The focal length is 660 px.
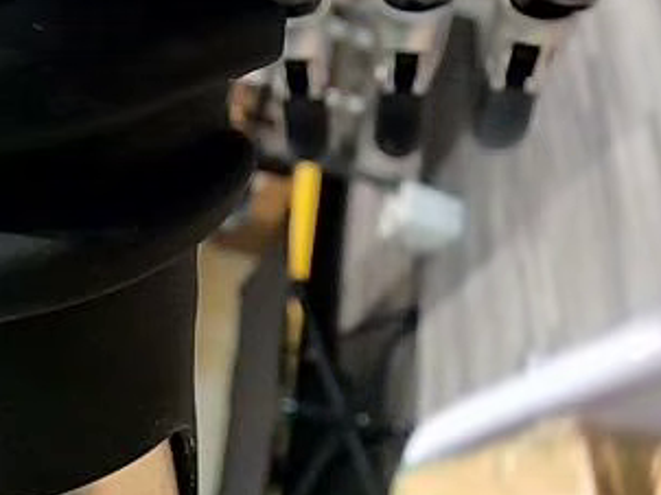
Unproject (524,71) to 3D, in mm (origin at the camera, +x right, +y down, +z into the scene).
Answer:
(45, -42, 157)

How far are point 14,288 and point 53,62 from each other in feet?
0.067

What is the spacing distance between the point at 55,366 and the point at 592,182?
1023 millimetres

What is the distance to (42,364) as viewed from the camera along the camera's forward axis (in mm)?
69

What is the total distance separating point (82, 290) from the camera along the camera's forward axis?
0.062m

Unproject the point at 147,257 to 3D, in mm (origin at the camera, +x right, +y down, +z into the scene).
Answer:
(-18, 1, 65)

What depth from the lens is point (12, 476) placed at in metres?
0.073

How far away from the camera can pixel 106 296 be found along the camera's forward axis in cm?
6.9

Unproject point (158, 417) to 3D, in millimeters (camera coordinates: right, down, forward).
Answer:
(-21, 21, 82)

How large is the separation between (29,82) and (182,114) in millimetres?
20

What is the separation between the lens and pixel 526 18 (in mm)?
140

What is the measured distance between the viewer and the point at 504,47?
148 mm

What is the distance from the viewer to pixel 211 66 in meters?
0.063

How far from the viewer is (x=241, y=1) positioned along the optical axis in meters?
0.066

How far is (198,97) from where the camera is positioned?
70 mm
